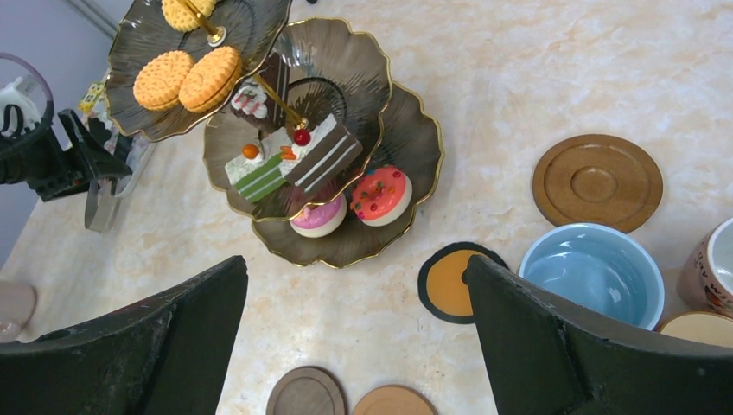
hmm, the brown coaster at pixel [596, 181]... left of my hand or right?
right
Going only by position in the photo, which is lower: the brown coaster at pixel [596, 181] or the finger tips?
the finger tips
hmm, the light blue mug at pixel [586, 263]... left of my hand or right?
right
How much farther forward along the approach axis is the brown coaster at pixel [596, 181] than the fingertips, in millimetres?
175
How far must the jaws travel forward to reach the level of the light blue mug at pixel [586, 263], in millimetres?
96
